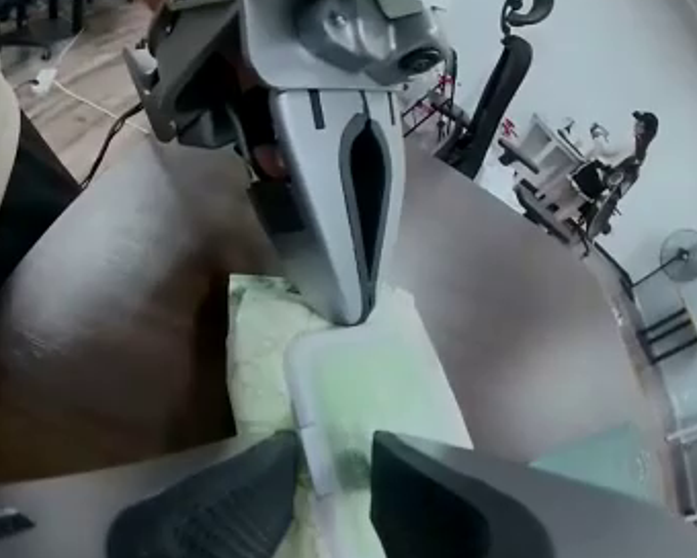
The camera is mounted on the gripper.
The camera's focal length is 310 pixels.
point column 64, row 150 range from camera	96 centimeters
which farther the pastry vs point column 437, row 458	not in this picture
point column 583, row 140 depth beyond point column 290, row 126	275 centimeters
